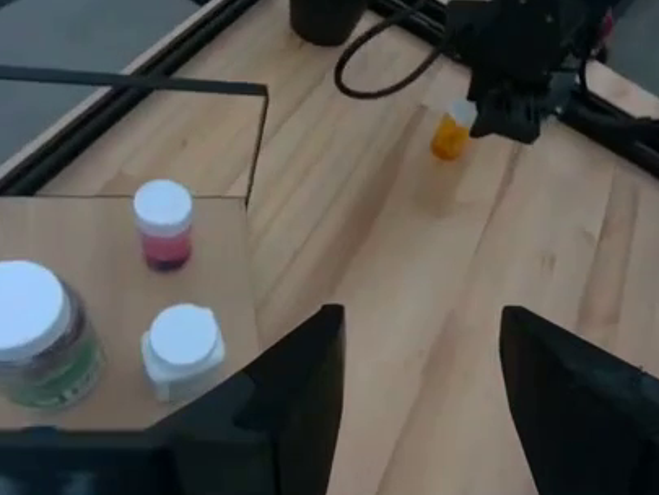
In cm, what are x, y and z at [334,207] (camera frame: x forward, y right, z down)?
(56.0, 0.7, -4.2)

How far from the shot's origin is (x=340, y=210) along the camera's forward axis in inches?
22.02

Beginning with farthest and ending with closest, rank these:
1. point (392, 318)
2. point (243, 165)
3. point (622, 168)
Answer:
point (622, 168), point (243, 165), point (392, 318)

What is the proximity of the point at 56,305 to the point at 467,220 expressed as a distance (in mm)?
431

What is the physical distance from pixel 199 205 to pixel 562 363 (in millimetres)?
425

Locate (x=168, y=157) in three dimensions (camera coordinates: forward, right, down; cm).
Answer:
(54.2, -15.9, -9.0)

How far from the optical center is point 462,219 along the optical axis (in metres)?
0.593

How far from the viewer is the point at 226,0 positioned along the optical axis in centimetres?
65.2

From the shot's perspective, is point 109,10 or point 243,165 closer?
point 243,165

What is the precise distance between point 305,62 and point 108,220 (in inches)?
12.95

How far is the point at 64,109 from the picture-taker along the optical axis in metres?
1.564

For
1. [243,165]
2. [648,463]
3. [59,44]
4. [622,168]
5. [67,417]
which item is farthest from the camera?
[59,44]

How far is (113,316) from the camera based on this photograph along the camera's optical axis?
409mm

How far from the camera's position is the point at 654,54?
7.975 feet

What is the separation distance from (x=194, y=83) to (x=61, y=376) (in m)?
0.200

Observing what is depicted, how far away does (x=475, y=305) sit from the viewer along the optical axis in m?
0.540

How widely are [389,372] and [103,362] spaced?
0.781ft

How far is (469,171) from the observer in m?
0.630

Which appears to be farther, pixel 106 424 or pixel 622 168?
pixel 622 168

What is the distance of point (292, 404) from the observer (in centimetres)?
6.5

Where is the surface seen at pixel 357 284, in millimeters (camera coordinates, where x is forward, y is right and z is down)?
(521, 29, 36)

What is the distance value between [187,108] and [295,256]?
0.670 feet

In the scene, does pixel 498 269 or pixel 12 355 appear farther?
pixel 498 269
